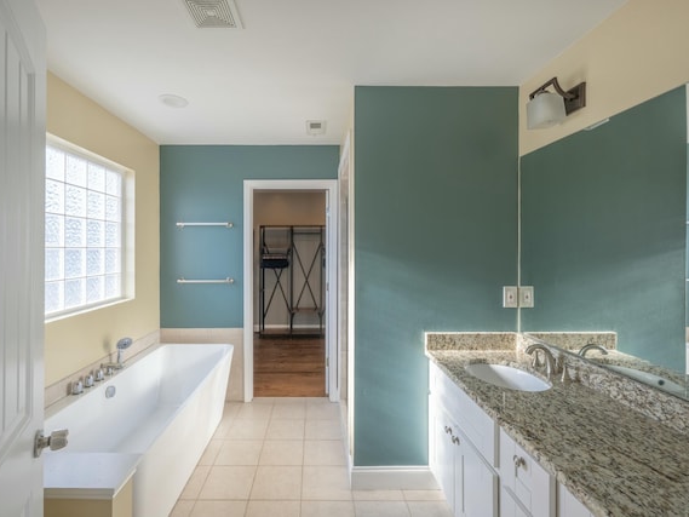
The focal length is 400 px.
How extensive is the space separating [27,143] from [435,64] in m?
1.90

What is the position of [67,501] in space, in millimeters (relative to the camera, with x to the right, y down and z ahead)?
(-988, 868, 1432)

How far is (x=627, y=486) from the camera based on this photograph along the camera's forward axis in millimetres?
1025

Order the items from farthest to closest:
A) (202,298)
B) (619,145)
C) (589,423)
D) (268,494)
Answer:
1. (202,298)
2. (268,494)
3. (619,145)
4. (589,423)

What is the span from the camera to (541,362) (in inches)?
83.9

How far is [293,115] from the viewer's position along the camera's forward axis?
2949 millimetres

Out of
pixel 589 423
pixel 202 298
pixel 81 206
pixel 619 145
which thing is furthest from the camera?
pixel 202 298

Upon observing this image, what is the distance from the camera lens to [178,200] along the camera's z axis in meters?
3.76

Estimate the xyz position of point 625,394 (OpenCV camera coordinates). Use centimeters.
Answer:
(114, 55, 159)

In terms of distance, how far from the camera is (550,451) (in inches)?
47.7

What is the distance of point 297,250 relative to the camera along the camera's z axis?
6.86 metres

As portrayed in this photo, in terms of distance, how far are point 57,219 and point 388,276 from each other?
212 centimetres

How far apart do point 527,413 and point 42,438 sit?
1.55 metres

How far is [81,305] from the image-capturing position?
282cm

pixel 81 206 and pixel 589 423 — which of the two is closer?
pixel 589 423

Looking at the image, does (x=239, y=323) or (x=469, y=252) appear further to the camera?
(x=239, y=323)

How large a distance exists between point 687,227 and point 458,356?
1286mm

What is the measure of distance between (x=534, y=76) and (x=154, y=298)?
349 cm

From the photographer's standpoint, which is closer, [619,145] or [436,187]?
[619,145]

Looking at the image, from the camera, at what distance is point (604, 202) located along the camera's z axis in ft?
5.76

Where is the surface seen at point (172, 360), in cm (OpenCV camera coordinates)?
(-155, 92, 361)

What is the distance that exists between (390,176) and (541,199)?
88 cm

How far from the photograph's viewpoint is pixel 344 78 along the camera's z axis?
231cm
